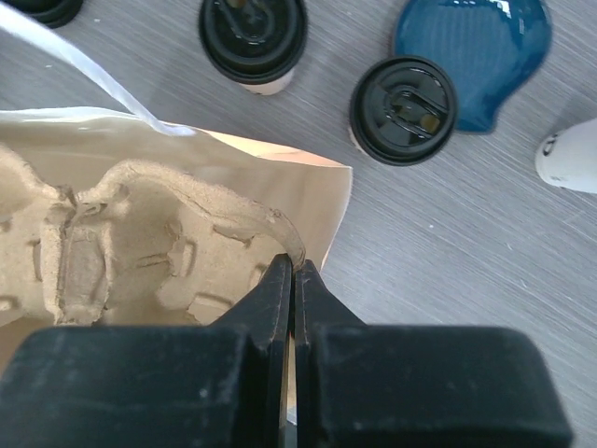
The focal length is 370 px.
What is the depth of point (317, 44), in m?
0.40
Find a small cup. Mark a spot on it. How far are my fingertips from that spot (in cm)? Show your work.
Where the fingertips would meet: at (293, 267), depth ≈ 14.9 cm
Small cup: at (254, 39), depth ≈ 27.9 cm
Ahead = object depth − fingertip depth = 27.9 − 14.9 = 13.0 cm
Right of the fingertips ≈ -3.2 cm
Down from the fingertips ≈ -15.9 cm
Straight-line distance = √(ahead² + right² + down²) = √(13.0² + (-3.2)² + (-15.9)²) = 20.8 cm
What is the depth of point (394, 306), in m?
0.43
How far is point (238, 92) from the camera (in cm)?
40.0
